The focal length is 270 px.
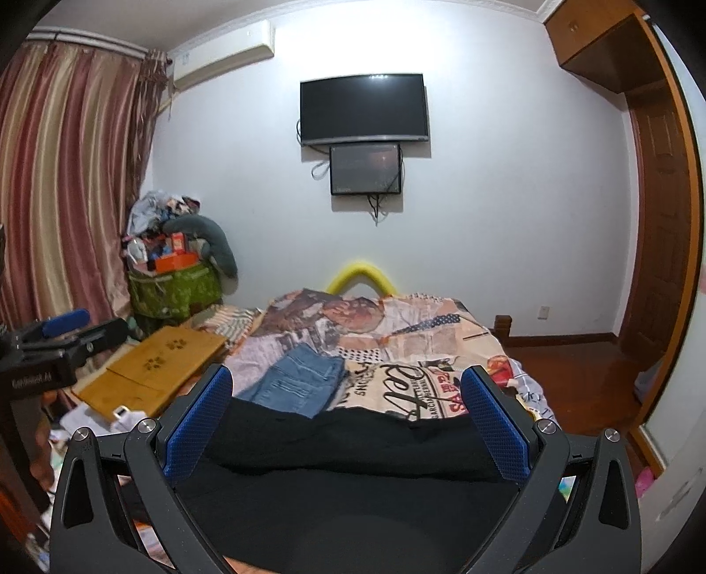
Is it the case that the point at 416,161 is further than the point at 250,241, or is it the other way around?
the point at 250,241

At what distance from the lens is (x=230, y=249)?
1749 mm

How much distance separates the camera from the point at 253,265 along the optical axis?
175.6cm

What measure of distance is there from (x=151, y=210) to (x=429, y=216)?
1913 mm

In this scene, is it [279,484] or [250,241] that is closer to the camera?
[279,484]

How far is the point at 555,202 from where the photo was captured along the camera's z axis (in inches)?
49.89

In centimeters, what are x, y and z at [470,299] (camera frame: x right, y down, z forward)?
(78.1, 3.9, 157.6)

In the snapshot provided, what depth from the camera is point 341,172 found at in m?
1.408

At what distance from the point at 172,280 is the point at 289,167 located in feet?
3.207

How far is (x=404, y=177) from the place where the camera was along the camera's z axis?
142.3 centimetres

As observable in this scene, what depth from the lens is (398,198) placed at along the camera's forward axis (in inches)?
57.84

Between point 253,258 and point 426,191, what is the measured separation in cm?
116.9

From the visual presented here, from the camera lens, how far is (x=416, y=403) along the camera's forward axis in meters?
0.470

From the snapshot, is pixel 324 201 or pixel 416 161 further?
pixel 324 201

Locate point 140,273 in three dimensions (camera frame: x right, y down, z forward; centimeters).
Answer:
(-132.7, -12.5, 140.3)

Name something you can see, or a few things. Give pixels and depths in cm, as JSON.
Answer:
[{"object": "black cloth", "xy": [344, 463], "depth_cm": 32.4}]

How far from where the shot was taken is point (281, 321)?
85.8 cm

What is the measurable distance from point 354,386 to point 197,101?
2166mm
